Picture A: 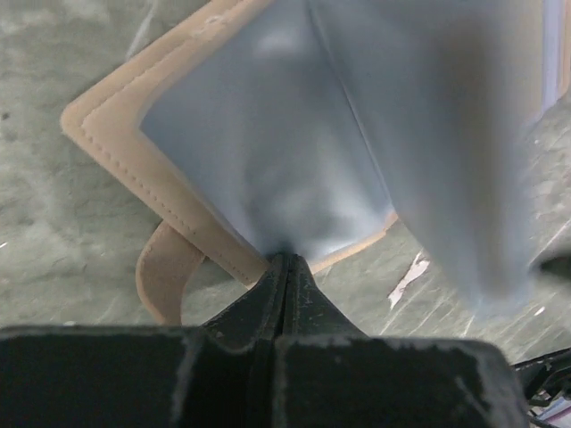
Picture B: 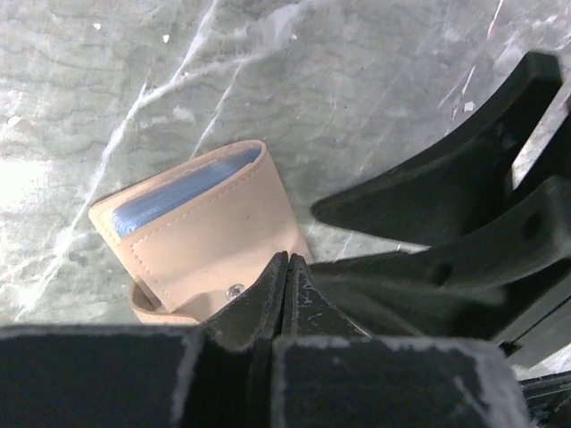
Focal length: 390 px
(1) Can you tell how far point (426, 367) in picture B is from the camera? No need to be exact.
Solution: 3 centimeters
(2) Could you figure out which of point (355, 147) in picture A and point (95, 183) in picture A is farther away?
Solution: Point (355, 147) in picture A
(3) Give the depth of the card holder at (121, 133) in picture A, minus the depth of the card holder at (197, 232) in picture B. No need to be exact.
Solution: -8 centimeters
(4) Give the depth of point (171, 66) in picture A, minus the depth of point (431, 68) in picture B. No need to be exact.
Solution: -9 centimeters
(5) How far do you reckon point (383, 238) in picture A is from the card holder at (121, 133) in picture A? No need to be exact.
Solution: 11 centimeters
